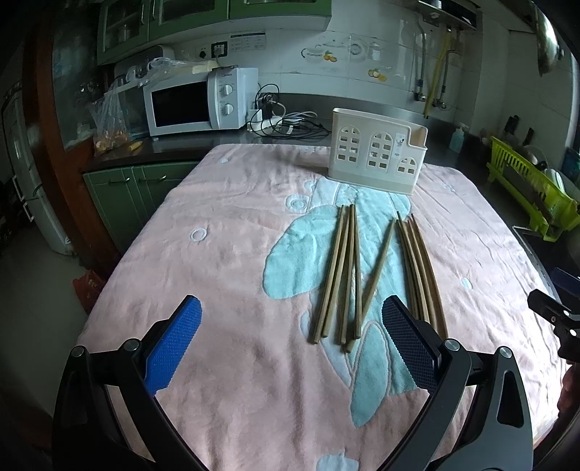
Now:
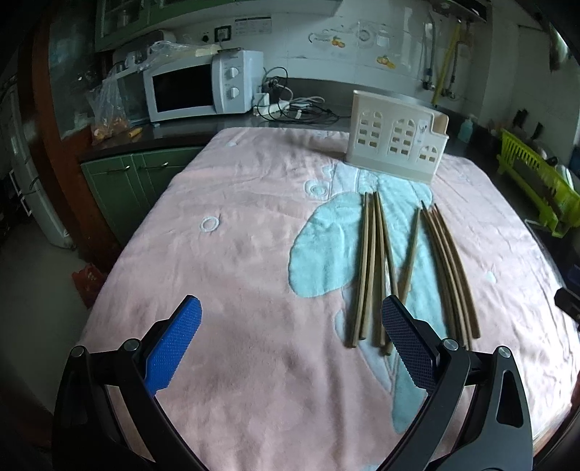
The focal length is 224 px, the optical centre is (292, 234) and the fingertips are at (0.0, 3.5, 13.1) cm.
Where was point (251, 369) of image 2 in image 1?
[224, 357]
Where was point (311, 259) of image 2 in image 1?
[284, 266]
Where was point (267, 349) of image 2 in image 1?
[238, 341]
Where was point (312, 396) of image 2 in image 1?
[275, 383]
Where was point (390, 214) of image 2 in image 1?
[364, 225]
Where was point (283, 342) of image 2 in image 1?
[253, 335]
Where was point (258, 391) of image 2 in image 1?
[229, 376]
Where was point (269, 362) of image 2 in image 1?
[239, 352]
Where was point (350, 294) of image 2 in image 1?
[317, 297]
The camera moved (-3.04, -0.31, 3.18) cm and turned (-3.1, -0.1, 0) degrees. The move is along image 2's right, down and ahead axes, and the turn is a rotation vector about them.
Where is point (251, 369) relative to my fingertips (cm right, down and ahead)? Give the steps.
Match in image 1: (224, 357)
Lens distortion: large, but it has little effect on this depth
With the camera's turn undone = (224, 357) rotated by (3.1, 0.1, 0) degrees = (226, 342)
Shift in y = 342 - 369 = -27 px
Pixels from centre = 342 - 234 = 108 px
Depth = (focal length * move down - pixels from centre * move ahead) / shift = (224 * (-0.31) - 108 * 3.18) / (-27) = (-69.44 - 343.44) / (-27) = -412.88 / (-27) = 15.3 cm
Right of the camera ~ -3.3 cm
Down from the camera ~ 10.8 cm
From the fingertips = (right, down, depth) - fingertips = (-3.3, 10.8, 15.3) - (0.0, 3.5, 13.1) = (-3.3, 7.3, 2.2) cm
Between the fingers? no
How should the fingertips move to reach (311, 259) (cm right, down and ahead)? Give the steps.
Match in image 1: (284, 266)
Lens distortion: small
With the camera's turn undone = (284, 266) rotated by (3.1, 0.1, 0) degrees = (284, 254)
Shift in x = 284 - 311 = -27 px
Pixels from centre = 284 - 292 = -8 px
Depth = (focal length * move right - pixels from centre * move ahead) / shift = (224 * (-3.04) - (-8) * 3.18) / (-27) = (-680.96 - (-25.44)) / (-27) = -655.52 / (-27) = 24.3 cm
Right of the camera = (x - centre x) * depth / focal length = (311 - 292) * 24.3 / 224 = 2.1 cm
Down from the camera = (y - centre y) * depth / focal length = (259 - 234) * 24.3 / 224 = 2.7 cm
From the fingertips = (right, down, depth) - fingertips = (2.1, 2.7, 24.3) - (0.0, 3.5, 13.1) = (2.1, -0.8, 11.2) cm
Between the fingers? no
